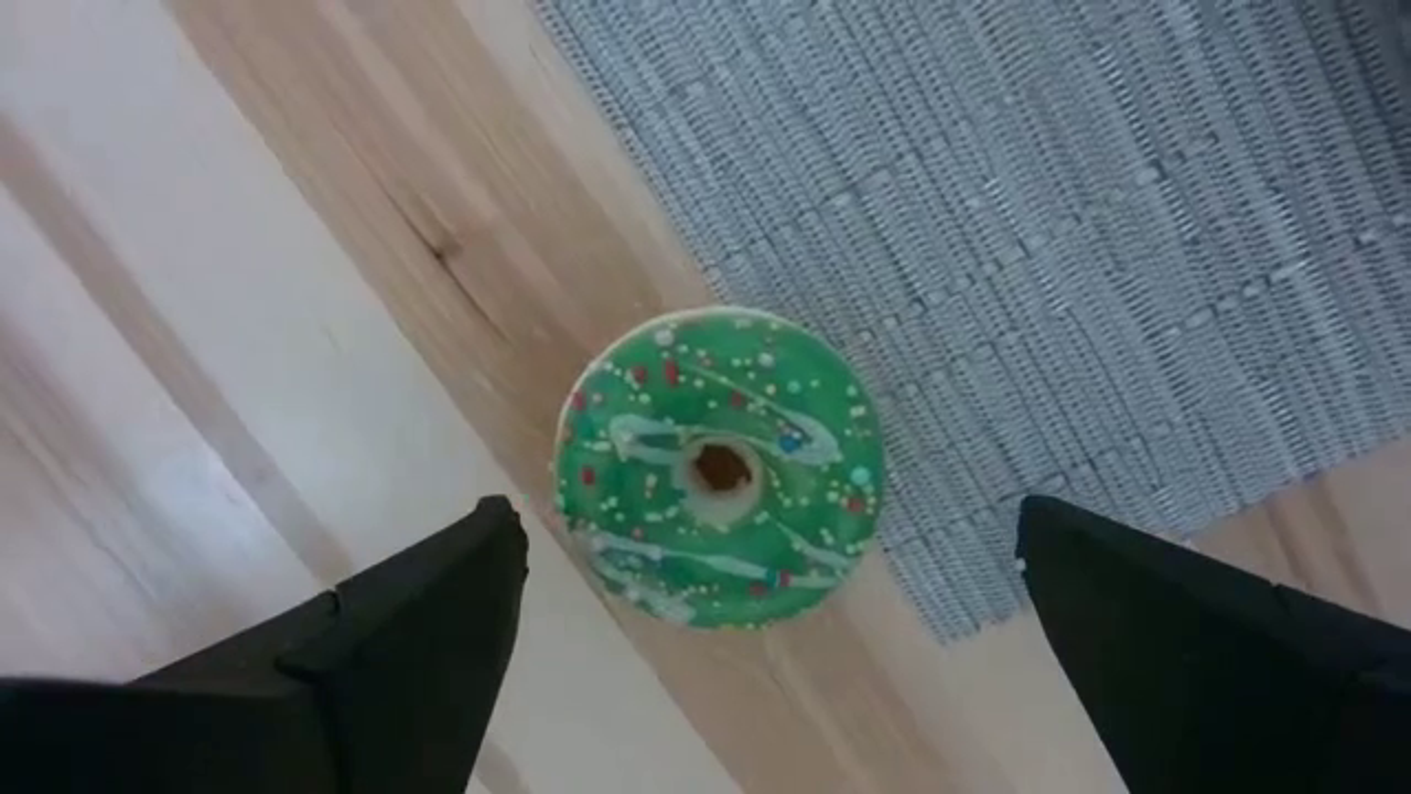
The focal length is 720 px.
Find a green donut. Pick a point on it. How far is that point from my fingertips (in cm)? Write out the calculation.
Where the fingertips would meet: pixel (777, 523), depth ≈ 10.9 cm
Green donut: pixel (717, 470), depth ≈ 10.3 cm
Ahead = object depth - fingertip depth = 10.3 - 10.9 = -0.6 cm
Right of the fingertips ≈ -0.9 cm
Down from the fingertips ≈ -0.9 cm
Distance = sqrt(ahead^2 + right^2 + down^2) = sqrt((-0.6)^2 + (-0.9)^2 + (-0.9)^2) = 1.4 cm
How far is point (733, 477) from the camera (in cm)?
10.3
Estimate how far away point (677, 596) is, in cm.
10.2
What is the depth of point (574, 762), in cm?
13.4
